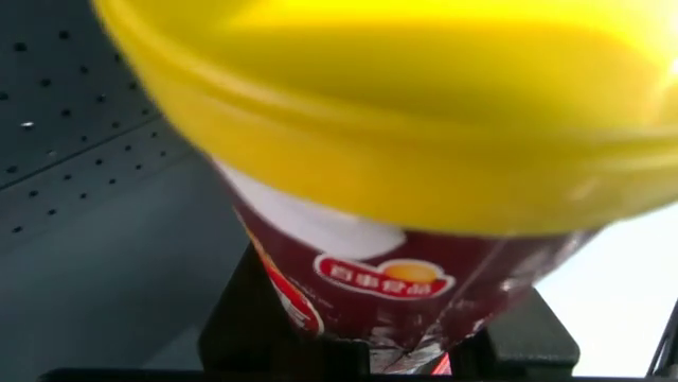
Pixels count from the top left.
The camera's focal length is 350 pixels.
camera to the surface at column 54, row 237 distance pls 0.266 m
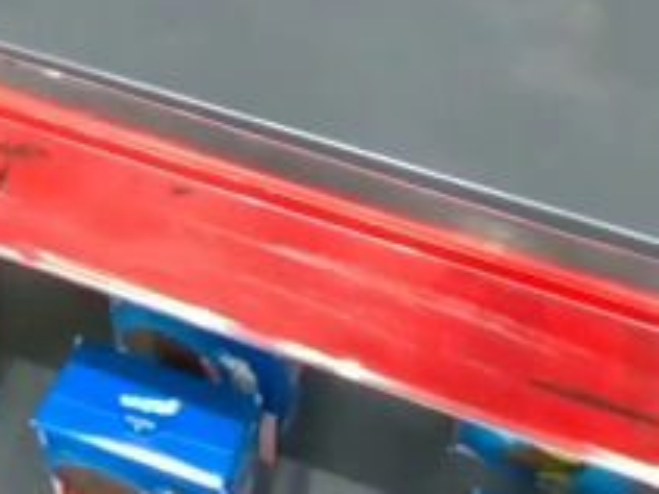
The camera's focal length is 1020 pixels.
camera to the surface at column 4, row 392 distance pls 0.557 m
